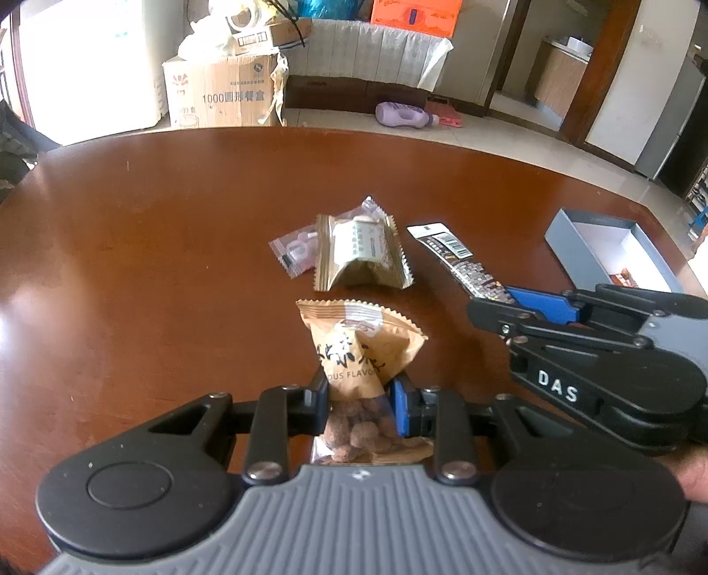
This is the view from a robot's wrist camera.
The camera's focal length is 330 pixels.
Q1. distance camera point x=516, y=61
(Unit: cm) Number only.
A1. 248.5

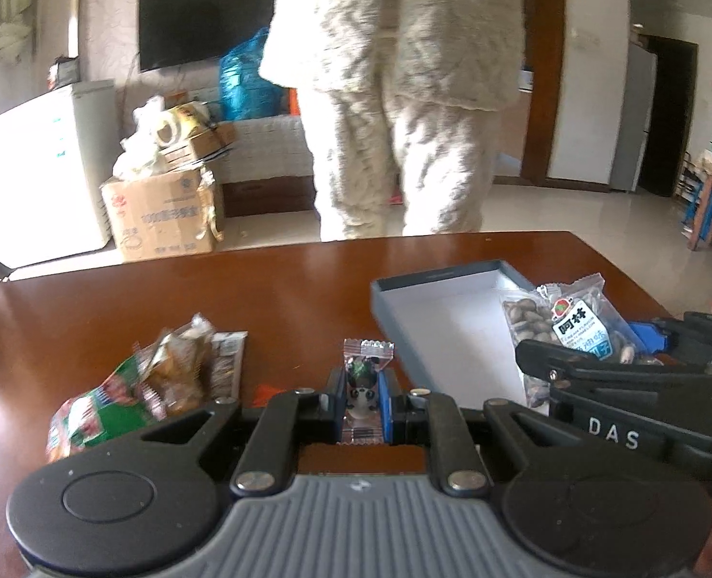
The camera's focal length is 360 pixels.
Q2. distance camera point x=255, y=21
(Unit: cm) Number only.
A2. 149.8

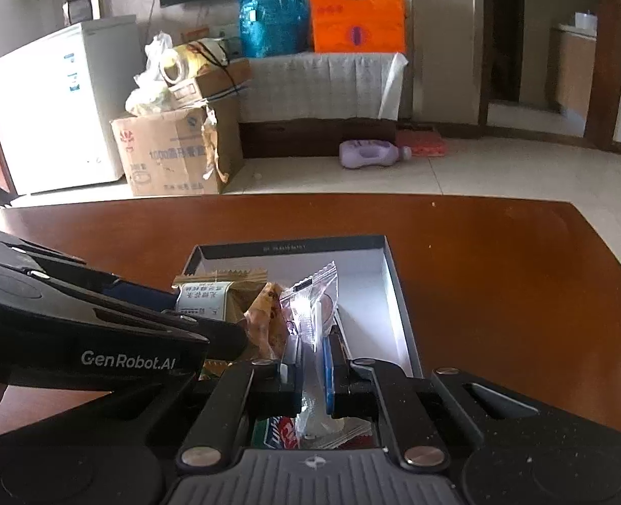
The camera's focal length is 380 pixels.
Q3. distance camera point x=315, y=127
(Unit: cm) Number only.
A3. 172.3

